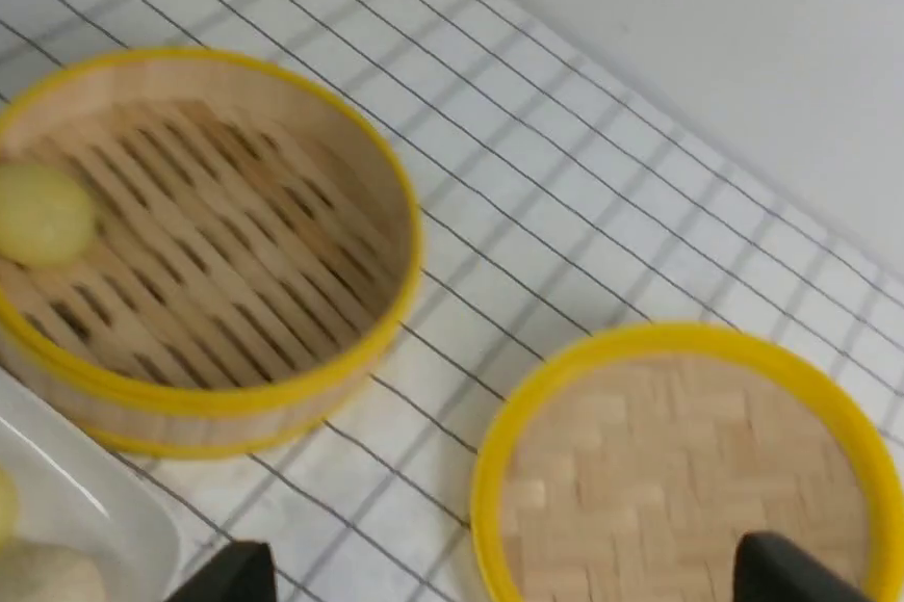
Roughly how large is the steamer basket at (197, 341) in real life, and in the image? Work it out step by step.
True size ≈ 22.0 cm
Edges: (6, 109), (364, 379)
Size in pixels = sqrt((364 - 6)^2 + (379 - 109)^2) = 448 px
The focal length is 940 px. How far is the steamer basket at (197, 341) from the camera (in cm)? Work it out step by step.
Distance = focal length * true size / size in pixels = 940 * 22.0 / 448 = 46.2 cm
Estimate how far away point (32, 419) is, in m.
0.442
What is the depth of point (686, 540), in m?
0.507
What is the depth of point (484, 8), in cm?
72.5
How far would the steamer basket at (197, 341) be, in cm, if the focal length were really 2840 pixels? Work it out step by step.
Distance = focal length * true size / size in pixels = 2840 * 22.0 / 448 = 139.5 cm
